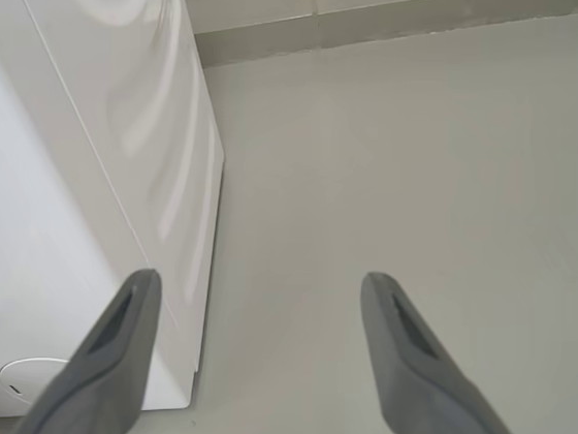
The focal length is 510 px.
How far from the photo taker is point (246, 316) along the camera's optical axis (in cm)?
55.9

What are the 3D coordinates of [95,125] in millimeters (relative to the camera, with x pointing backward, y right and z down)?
(-324, -126, -60)

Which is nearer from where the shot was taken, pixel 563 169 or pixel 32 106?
pixel 32 106

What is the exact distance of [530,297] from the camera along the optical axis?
529 mm

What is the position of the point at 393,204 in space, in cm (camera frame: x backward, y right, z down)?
(-65.5, 13.1, -1.6)

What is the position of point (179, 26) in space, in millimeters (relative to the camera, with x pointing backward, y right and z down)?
(-562, -123, -215)

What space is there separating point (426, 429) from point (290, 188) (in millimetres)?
631

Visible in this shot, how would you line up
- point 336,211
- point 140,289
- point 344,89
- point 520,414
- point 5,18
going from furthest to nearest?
point 344,89 > point 336,211 > point 520,414 > point 5,18 > point 140,289

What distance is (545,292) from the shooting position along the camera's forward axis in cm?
53.1

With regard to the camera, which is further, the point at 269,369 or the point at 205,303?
the point at 205,303

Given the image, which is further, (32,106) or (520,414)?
(520,414)

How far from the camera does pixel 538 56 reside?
2.790 feet

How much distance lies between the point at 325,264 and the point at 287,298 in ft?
0.20

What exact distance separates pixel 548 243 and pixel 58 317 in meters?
0.50

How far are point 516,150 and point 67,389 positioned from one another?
2.344 ft

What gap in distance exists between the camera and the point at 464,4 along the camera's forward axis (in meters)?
0.92

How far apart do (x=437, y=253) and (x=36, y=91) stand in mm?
455

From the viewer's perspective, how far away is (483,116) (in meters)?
0.76

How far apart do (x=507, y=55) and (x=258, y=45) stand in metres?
0.43

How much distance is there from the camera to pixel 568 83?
78.5cm

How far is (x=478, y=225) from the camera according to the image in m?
0.61

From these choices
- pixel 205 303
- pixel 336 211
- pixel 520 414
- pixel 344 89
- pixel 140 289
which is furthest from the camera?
pixel 344 89

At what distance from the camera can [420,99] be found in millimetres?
815
